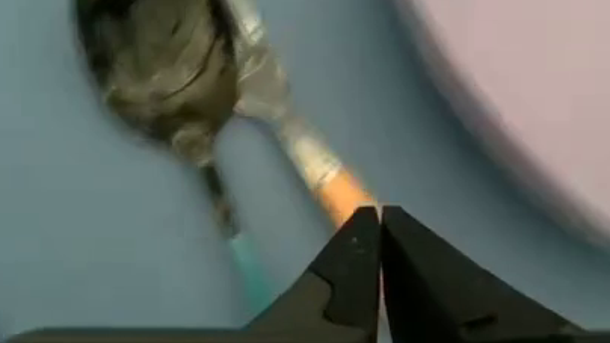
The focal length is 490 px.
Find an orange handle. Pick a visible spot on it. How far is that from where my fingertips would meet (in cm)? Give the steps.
Where the fingertips would meet: at (378, 237), depth ≈ 11.0 cm
Orange handle: at (345, 197), depth ≈ 13.3 cm
Forward = object depth - fingertip depth = 13.3 - 11.0 = 2.3 cm
Right of the fingertips ≈ -0.7 cm
Down from the fingertips ≈ -0.7 cm
Distance = sqrt(forward^2 + right^2 + down^2) = sqrt(2.3^2 + (-0.7)^2 + (-0.7)^2) = 2.5 cm
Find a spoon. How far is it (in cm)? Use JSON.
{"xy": [153, 24], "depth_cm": 12.9}
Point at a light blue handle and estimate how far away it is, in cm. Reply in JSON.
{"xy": [243, 250], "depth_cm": 12.7}
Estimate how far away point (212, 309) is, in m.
0.122
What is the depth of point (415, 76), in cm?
16.4
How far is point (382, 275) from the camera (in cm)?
9.4
